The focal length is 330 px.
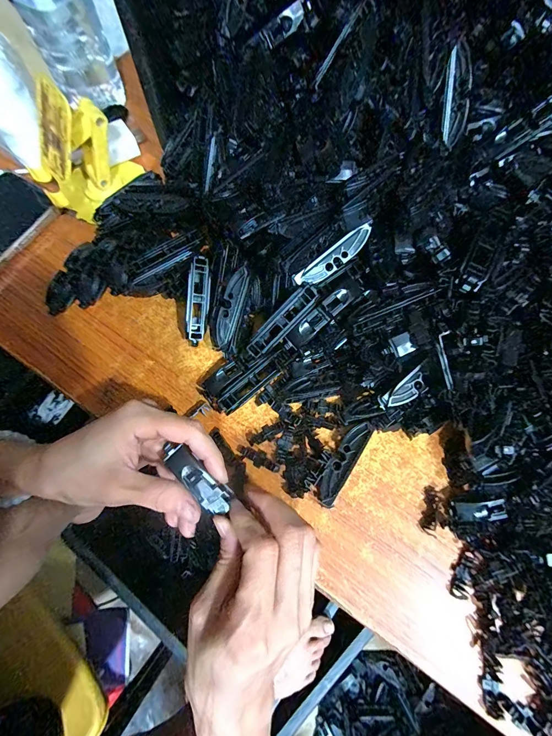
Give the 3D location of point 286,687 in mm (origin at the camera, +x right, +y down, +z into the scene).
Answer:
(14, 429, 441)

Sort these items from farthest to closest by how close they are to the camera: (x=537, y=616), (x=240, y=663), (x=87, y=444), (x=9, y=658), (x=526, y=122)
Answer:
(x=9, y=658) → (x=526, y=122) → (x=537, y=616) → (x=87, y=444) → (x=240, y=663)

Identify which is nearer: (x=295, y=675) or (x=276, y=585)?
(x=276, y=585)

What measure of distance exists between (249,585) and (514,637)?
209mm

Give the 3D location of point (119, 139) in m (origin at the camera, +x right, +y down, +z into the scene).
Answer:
(-0.172, -0.251, 0.360)

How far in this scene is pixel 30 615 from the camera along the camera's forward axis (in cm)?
42.2

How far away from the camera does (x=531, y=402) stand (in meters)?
0.22

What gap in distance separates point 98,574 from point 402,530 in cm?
48.5

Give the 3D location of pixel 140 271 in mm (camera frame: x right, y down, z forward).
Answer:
(-132, -94, 320)

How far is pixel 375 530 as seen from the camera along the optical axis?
26.4 cm

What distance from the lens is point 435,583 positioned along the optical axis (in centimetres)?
25.3

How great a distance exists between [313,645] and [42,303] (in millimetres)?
555

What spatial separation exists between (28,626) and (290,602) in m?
0.45

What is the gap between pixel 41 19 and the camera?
12.43 inches

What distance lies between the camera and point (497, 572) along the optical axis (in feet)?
0.81

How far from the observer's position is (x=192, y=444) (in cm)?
21.2

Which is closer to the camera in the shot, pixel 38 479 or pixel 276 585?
pixel 276 585

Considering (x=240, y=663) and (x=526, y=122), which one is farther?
(x=526, y=122)

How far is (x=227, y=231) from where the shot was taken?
297 mm

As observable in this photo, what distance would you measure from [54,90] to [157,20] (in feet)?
0.34

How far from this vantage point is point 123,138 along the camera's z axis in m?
0.36

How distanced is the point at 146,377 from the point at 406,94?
0.34m

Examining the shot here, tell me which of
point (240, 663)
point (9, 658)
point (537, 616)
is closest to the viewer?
point (240, 663)
